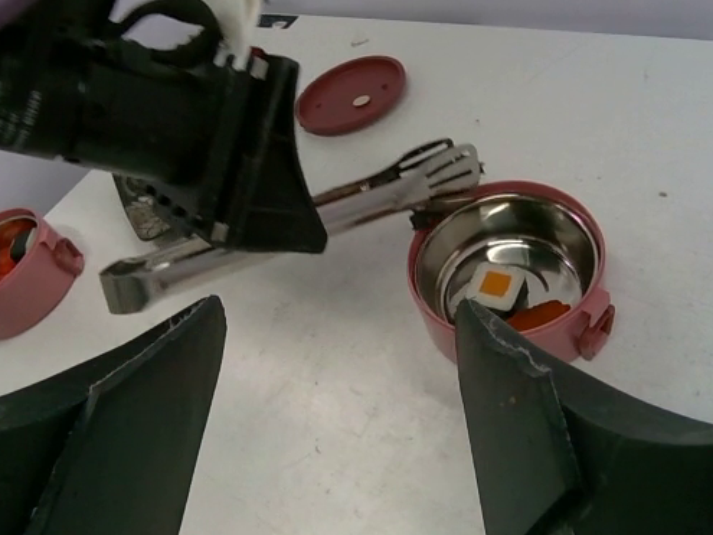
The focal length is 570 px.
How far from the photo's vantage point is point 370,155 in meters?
0.630

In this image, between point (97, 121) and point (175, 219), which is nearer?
point (97, 121)

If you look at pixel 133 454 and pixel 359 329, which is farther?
pixel 359 329

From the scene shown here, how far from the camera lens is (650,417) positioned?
7.6 centimetres

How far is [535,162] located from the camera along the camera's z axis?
1.789 ft

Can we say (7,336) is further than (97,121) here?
Yes

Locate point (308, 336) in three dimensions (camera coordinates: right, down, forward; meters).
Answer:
(-0.043, 0.062, 0.511)

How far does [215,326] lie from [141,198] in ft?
2.004

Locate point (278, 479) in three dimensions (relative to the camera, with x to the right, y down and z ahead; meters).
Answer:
(-0.060, 0.164, 0.440)

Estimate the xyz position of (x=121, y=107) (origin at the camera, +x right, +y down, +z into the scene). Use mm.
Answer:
(-99, -67, 235)

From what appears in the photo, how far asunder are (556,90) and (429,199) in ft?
0.870

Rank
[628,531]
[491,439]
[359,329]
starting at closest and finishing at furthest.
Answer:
[628,531]
[491,439]
[359,329]

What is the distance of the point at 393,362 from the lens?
18.38 inches

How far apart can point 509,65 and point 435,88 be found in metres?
0.088

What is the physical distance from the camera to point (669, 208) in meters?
0.468

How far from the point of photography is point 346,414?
0.454m

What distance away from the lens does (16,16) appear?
193mm

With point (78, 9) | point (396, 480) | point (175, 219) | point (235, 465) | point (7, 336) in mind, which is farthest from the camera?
point (7, 336)

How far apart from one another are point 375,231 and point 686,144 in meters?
0.296

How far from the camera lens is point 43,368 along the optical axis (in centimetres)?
59.7

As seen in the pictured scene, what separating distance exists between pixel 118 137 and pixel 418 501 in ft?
1.000

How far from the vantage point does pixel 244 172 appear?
10.89 inches

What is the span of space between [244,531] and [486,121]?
17.89 inches
